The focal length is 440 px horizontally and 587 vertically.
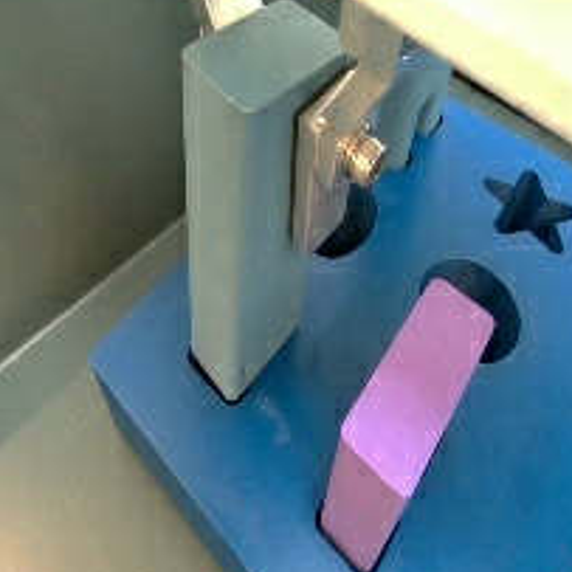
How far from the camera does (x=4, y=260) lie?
0.209 m

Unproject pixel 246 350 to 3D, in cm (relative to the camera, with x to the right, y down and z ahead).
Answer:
(-1.4, 1.7, 15.3)

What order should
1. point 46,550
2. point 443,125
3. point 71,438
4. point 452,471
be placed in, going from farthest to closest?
point 443,125 → point 71,438 → point 46,550 → point 452,471

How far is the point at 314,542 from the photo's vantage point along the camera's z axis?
5.75 inches

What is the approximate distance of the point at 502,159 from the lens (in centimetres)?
24.6

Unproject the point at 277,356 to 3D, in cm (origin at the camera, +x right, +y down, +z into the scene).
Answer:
(-0.4, 2.1, 17.9)

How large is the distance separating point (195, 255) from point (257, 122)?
0.047 m

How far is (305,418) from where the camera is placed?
16.7cm

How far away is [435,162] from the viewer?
24.2 centimetres

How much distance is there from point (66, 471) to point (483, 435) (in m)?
0.180

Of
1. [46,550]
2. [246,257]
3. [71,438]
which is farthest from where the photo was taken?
[71,438]

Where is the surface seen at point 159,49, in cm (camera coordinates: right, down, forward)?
(-7.1, -9.9, 23.9)

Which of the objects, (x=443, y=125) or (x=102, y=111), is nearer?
(x=102, y=111)

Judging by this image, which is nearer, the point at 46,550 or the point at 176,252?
the point at 46,550

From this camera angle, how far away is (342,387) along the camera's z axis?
17.4cm

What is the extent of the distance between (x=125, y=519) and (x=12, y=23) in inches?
6.83

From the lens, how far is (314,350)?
18.1cm

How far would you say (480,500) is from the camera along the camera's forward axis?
0.512 feet

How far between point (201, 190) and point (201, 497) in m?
0.081

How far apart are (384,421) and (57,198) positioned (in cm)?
18.9

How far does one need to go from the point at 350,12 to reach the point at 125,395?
0.128 meters

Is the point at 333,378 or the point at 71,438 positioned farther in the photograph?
the point at 71,438

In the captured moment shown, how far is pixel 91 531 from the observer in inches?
7.44
